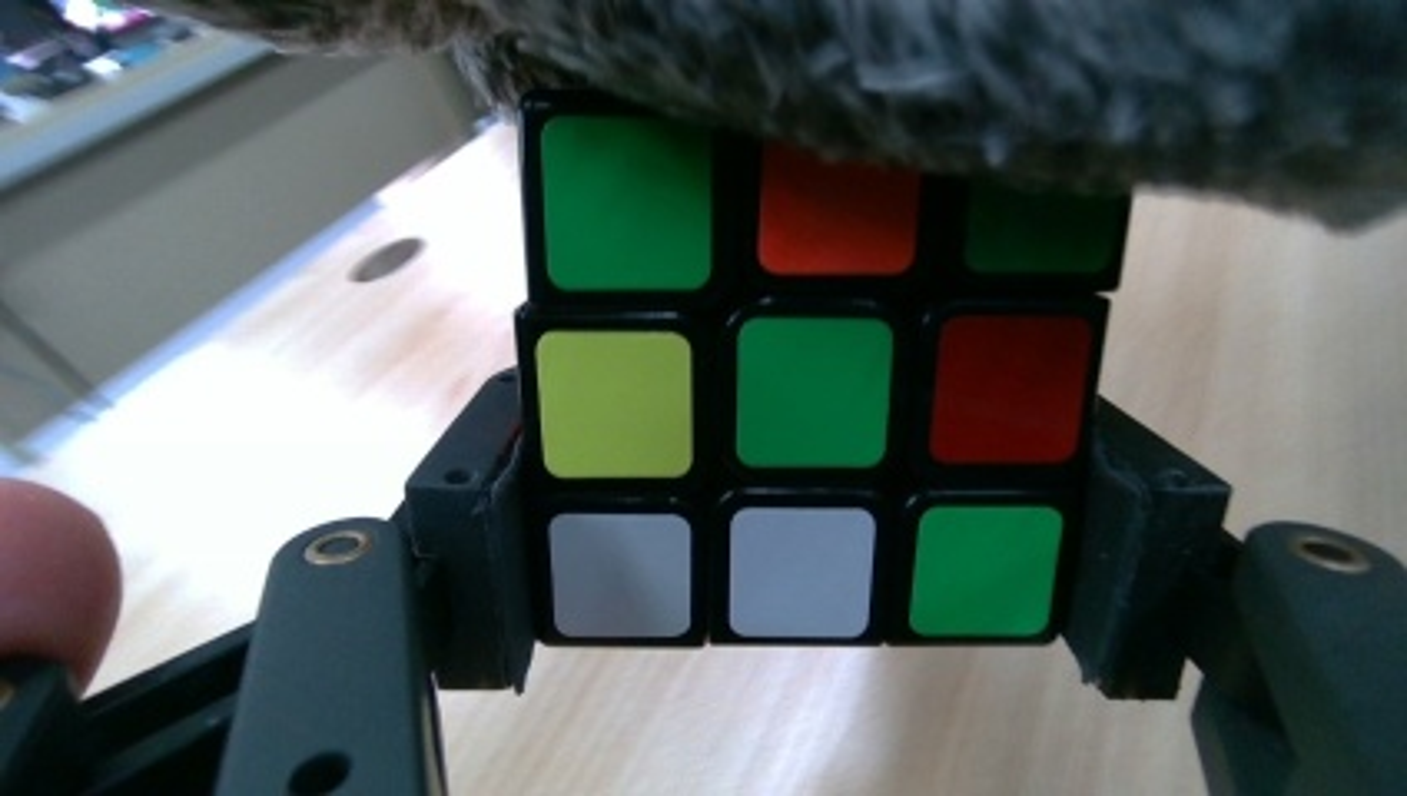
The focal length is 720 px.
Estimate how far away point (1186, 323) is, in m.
0.21
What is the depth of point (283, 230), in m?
1.47
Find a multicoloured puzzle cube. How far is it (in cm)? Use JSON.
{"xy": [804, 383], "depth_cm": 7.7}
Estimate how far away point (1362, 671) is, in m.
0.05
